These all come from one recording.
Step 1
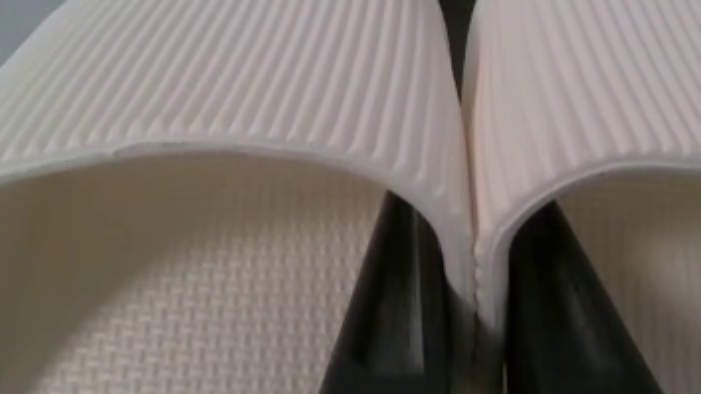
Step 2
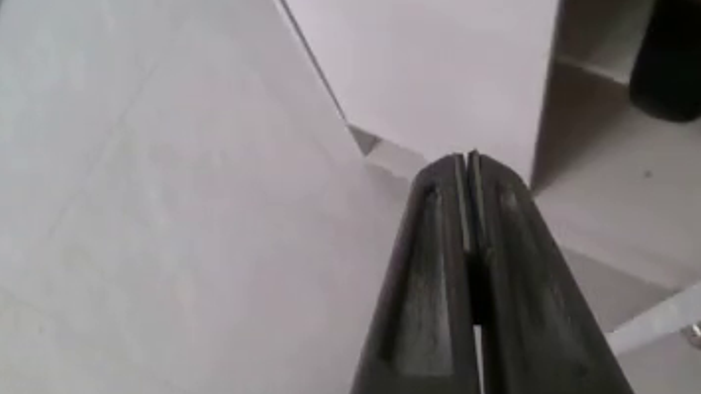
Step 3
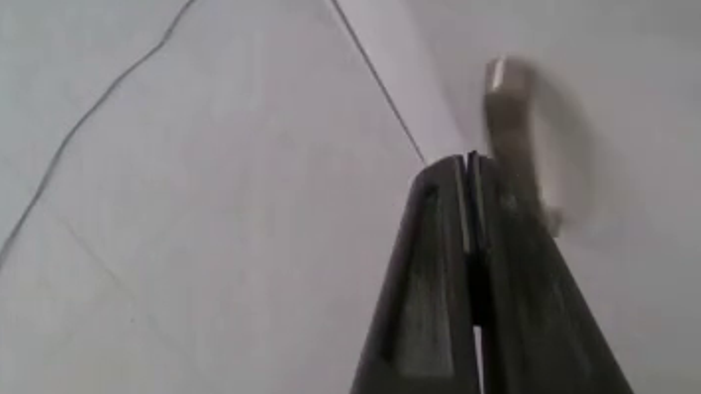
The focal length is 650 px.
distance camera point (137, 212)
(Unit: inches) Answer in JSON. {"result_in": 48.8}
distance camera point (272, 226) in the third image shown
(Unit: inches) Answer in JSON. {"result_in": 43.9}
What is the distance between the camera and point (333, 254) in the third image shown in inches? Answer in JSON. {"result_in": 41.3}
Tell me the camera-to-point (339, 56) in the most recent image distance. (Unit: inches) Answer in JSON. {"result_in": 48.4}
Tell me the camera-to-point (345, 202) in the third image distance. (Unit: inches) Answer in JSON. {"result_in": 42.7}
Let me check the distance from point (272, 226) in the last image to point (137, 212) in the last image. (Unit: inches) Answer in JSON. {"result_in": 11.3}
